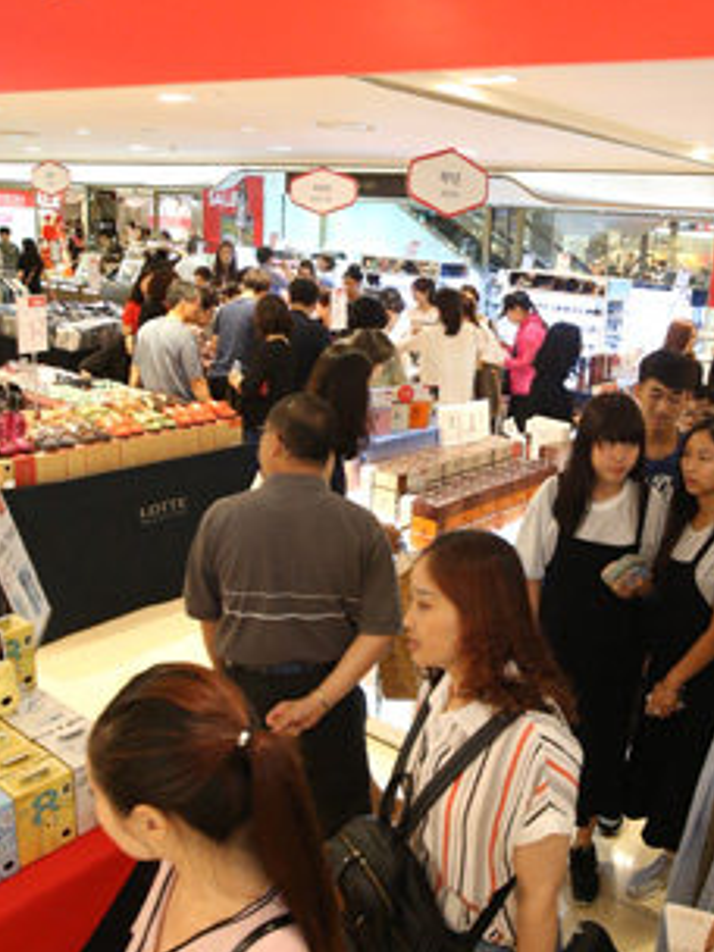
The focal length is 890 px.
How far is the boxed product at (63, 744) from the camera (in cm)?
208.0
